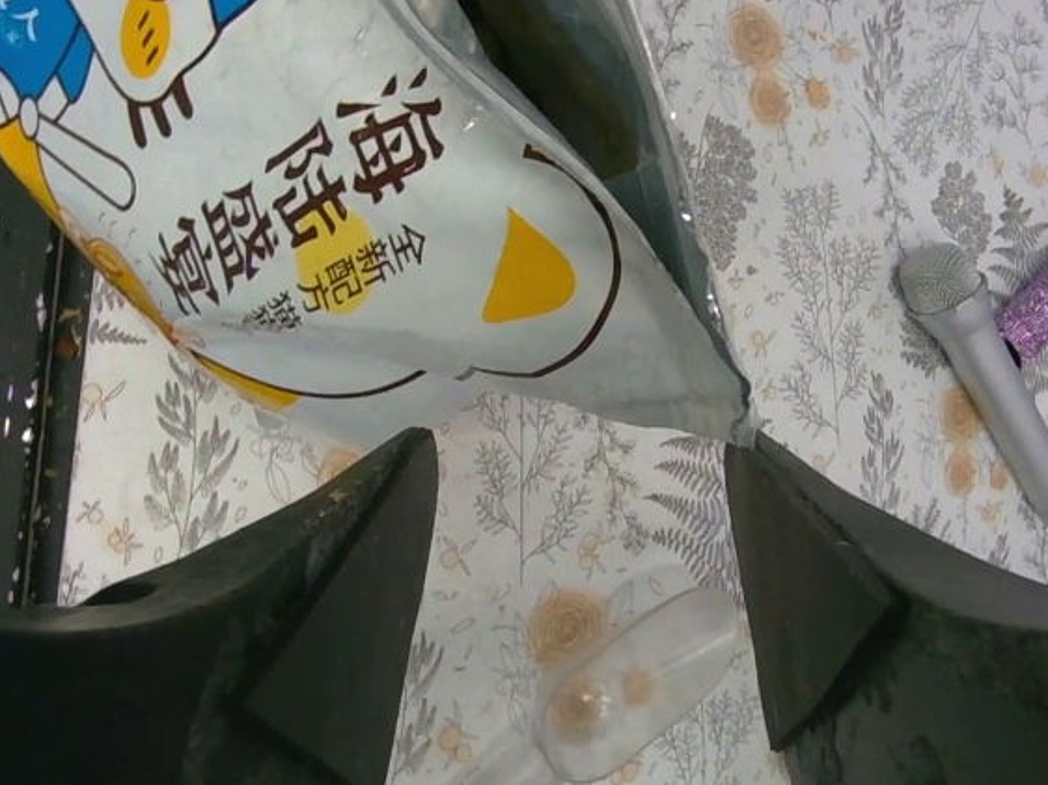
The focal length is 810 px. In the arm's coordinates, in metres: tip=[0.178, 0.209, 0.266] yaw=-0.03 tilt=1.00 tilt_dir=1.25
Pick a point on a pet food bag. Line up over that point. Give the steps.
Pet food bag: pixel (243, 105)
Spot straight below the gripper: (360, 416)
Error right in the image: about -0.058 m
Error up in the image: about 0.077 m
Image right, in the arm's axes = (cos(yaw), sin(yaw)) = (cos(-0.03), sin(-0.03)) = (1.000, -0.030)
Image up, in the arm's axes = (-sin(yaw), cos(yaw)) = (0.030, 1.000)
Move = error right * image right + error up * image up = -0.058 * (1.000, -0.030) + 0.077 * (0.030, 1.000) = (-0.056, 0.079) m
Target = tip + move = (0.178, 0.209) + (-0.056, 0.079) = (0.122, 0.288) m
Distance to move = sqrt((-0.056)^2 + 0.079^2) = 0.097 m
Lined up to begin with (within 0.02 m)? 0.097 >= 0.02, so no
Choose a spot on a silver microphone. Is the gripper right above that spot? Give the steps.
Silver microphone: pixel (940, 280)
Spot straight below the gripper: (360, 416)
Error right in the image: about 0.346 m
Error up in the image: about 0.081 m
Image right, in the arm's axes = (cos(yaw), sin(yaw)) = (cos(-0.03), sin(-0.03)) = (1.000, -0.030)
Image up, in the arm's axes = (-sin(yaw), cos(yaw)) = (0.030, 1.000)
Move = error right * image right + error up * image up = 0.346 * (1.000, -0.030) + 0.081 * (0.030, 1.000) = (0.348, 0.071) m
Target = tip + move = (0.178, 0.209) + (0.348, 0.071) = (0.526, 0.280) m
Distance to move = sqrt(0.348^2 + 0.071^2) = 0.355 m
Lined up (within 0.02 m)? 0.355 >= 0.02, so no
